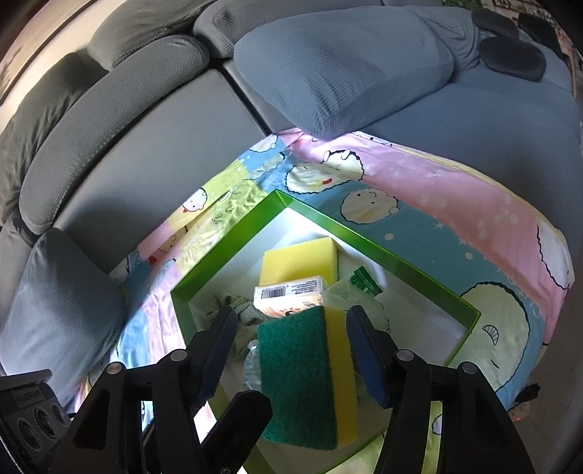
Along the viewing direction, how far away is pixel (363, 73) in cm?
About 41.3 centimetres
At which pixel can you see the grey sofa, and how far away, in cm? (Use "missing" if it's out of view.)
(150, 150), 49.0 centimetres
Estimate depth: pixel (125, 237). Measure in cm.
About 52.2 centimetres
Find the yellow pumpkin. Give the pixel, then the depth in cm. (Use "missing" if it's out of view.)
missing
